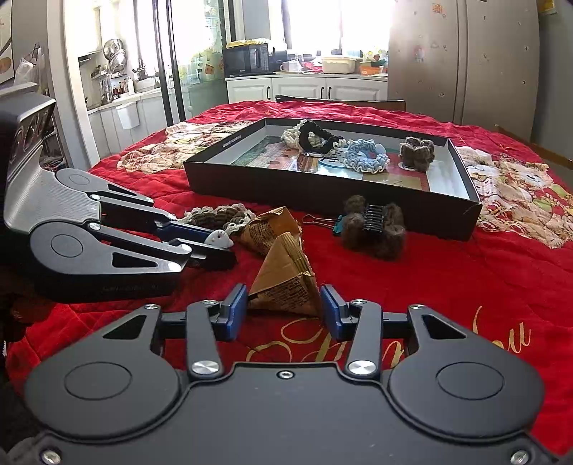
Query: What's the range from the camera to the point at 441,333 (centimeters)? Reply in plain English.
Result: The point at 441,333 is at a depth of 7.0 cm.
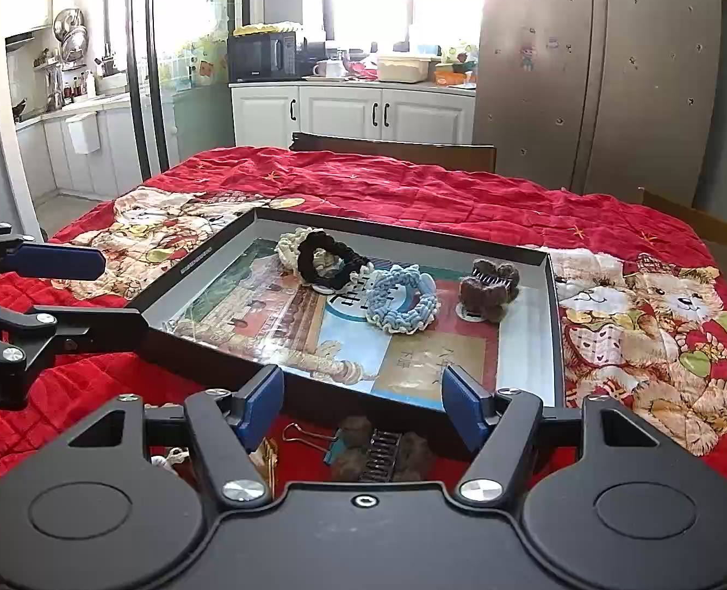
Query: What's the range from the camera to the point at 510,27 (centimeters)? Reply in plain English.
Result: The point at 510,27 is at a depth of 108.0 cm.
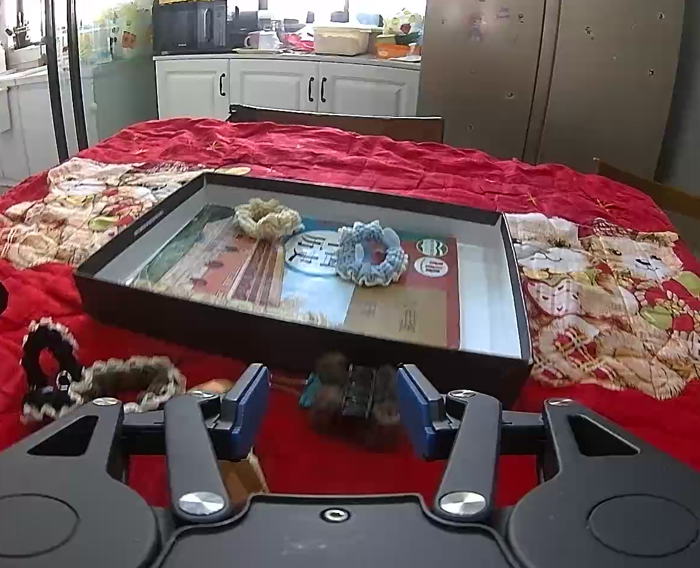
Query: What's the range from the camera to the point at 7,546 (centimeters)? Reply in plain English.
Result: The point at 7,546 is at a depth of 3.7 cm.
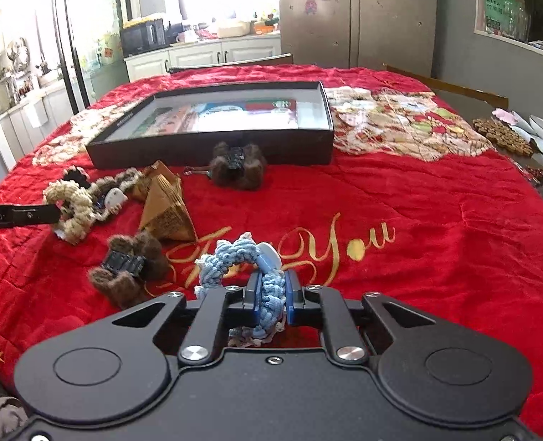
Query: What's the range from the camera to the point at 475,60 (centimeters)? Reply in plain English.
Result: The point at 475,60 is at a depth of 80.3 cm.
